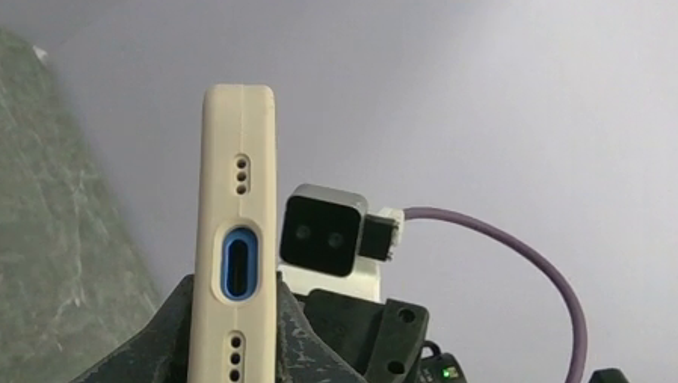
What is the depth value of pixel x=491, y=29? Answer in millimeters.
Looking through the camera, pixel x=491, y=29 is about 860mm away.
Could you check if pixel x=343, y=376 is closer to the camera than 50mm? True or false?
False
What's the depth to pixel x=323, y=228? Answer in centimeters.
Looking through the camera, pixel x=323, y=228 is about 34.7cm away.
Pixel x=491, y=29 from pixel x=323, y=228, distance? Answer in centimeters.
The straight-line distance between pixel x=491, y=29 and pixel x=323, y=228 is 59.5cm.
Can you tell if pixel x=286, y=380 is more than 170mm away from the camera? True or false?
False
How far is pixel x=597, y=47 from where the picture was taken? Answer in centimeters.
Pixel x=597, y=47 appears at a camera distance of 84.4cm.
